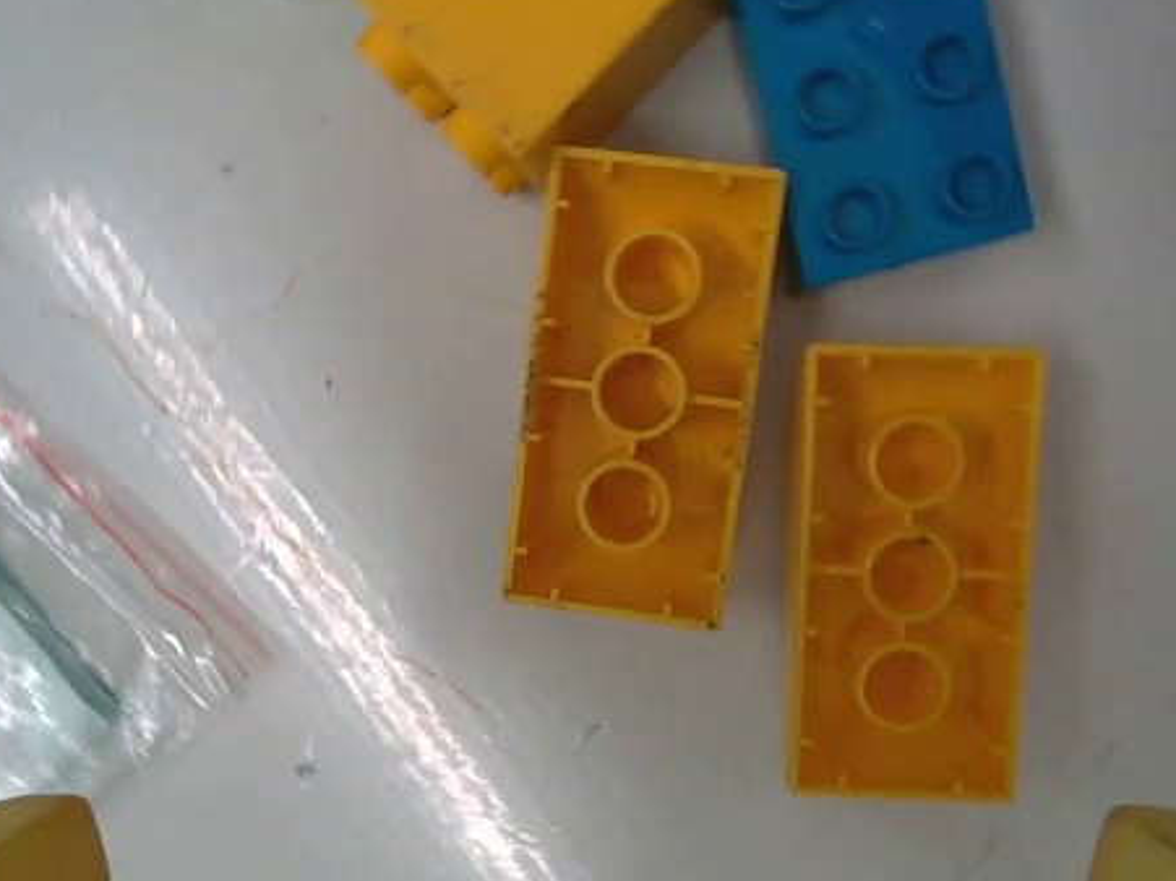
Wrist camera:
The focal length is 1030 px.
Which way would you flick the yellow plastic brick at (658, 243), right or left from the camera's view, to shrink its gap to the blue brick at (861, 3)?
Right

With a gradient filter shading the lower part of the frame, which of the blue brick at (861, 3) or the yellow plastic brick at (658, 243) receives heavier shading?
The yellow plastic brick

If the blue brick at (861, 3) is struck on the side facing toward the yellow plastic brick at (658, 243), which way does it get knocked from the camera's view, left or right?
Right

